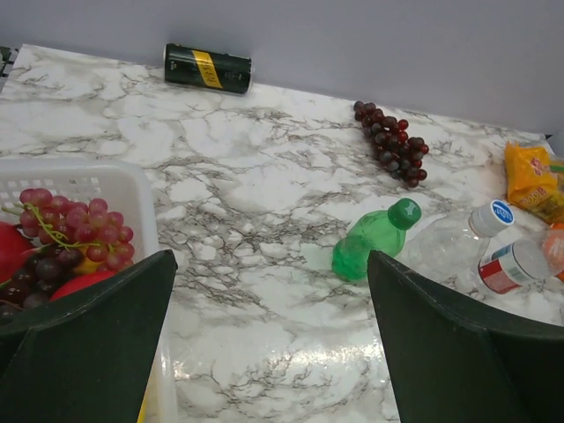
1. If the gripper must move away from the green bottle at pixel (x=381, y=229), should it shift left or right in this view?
left
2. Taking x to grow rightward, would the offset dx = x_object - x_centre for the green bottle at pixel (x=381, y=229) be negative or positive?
positive
